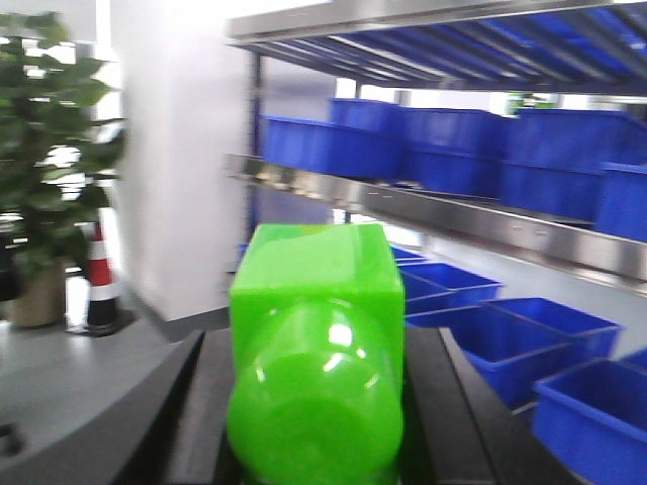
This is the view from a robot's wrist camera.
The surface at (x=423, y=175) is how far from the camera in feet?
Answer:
Its depth is about 6.9 feet.
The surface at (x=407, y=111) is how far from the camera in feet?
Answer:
Its depth is about 7.1 feet.
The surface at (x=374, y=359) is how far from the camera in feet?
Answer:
Its depth is about 0.3 feet.
